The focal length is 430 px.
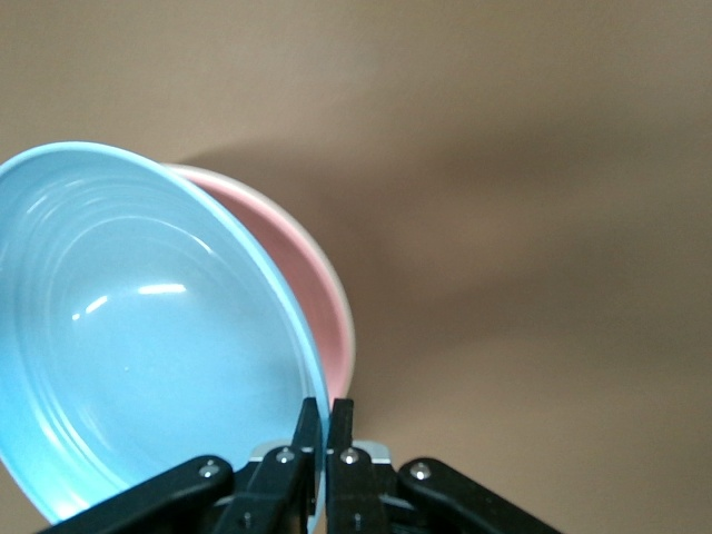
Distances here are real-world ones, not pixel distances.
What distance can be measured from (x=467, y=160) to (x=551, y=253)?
2.66 inches

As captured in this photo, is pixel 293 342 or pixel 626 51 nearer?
pixel 293 342

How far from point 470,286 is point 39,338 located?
0.208 meters

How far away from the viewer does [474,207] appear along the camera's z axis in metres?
0.227

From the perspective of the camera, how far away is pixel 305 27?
0.208m

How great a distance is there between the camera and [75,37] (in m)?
0.221

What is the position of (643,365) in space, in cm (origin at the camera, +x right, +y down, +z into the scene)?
(16.3, 5.6, 24.5)

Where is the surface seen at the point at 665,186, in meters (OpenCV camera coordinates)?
(0.153, -0.041, 0.212)

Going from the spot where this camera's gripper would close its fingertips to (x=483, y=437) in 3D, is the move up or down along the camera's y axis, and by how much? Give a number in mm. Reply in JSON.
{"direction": "down", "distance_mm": 48}

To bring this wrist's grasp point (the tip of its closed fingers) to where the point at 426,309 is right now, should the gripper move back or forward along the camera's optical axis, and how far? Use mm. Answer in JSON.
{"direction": "forward", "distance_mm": 85}

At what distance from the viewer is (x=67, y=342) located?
18.2cm

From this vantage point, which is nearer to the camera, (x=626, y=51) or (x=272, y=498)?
(x=272, y=498)

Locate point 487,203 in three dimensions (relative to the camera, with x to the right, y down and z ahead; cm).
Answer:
(6.8, -3.4, 22.5)

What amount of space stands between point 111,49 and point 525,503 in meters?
0.368

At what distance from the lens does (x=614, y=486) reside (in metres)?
0.275

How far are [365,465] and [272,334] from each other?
0.230 feet

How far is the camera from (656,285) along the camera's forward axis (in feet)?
0.751

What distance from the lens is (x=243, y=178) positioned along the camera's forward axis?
0.236m

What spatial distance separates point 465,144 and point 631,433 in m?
0.203

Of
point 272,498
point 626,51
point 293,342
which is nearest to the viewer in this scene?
point 272,498

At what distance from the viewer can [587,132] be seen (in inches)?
8.21

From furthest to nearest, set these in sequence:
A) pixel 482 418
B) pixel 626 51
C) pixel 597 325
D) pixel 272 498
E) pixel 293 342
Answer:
pixel 482 418 → pixel 597 325 → pixel 626 51 → pixel 293 342 → pixel 272 498

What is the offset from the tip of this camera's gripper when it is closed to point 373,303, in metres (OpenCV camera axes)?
(0.019, -0.040, 0.088)

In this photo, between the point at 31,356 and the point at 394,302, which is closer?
the point at 31,356

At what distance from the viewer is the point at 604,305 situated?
236mm

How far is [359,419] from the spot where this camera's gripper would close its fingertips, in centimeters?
12.3
